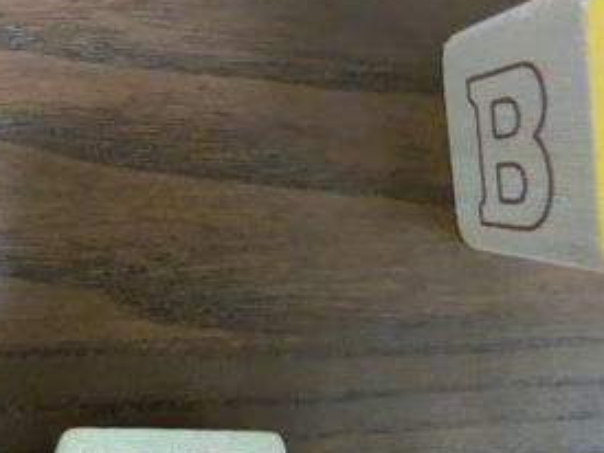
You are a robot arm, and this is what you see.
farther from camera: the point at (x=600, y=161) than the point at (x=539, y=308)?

No.

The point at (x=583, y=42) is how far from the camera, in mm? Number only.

75

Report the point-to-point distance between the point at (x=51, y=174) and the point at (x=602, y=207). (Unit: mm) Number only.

64

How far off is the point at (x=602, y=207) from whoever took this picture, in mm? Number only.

76

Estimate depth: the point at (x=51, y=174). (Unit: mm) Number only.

92

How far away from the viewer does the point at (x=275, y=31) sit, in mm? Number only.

99

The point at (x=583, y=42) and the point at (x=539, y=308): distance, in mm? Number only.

47

